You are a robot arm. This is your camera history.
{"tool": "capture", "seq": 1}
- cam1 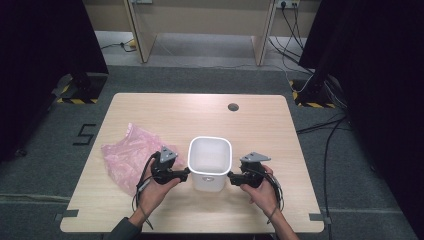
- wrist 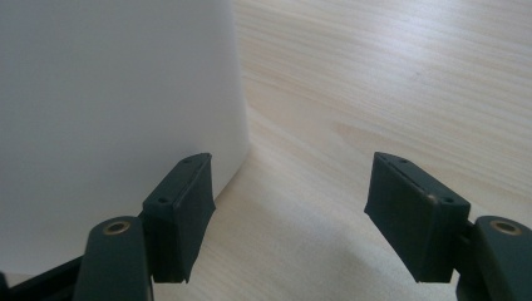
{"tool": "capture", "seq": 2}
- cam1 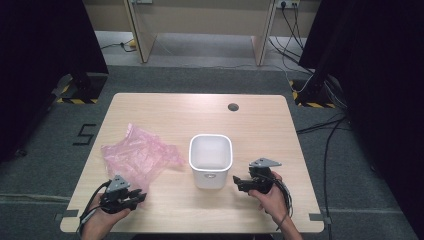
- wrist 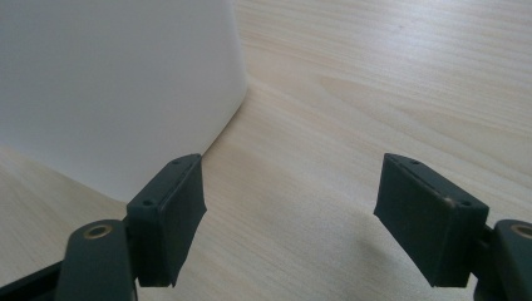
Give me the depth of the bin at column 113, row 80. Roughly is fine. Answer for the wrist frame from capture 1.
Around 8 cm
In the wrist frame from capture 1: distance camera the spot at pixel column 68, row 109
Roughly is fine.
Around 7 cm
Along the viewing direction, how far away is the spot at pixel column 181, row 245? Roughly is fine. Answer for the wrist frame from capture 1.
Around 7 cm
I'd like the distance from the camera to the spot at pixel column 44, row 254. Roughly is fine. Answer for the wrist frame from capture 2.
Around 14 cm
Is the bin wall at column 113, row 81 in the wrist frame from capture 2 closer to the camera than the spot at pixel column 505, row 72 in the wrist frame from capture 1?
Yes
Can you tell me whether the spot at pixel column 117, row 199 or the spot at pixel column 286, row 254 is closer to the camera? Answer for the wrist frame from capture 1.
The spot at pixel column 117, row 199
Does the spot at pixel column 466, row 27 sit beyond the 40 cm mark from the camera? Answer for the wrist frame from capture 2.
No
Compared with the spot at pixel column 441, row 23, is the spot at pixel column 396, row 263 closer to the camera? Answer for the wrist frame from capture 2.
Yes
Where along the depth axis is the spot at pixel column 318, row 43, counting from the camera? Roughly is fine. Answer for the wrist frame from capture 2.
Around 19 cm
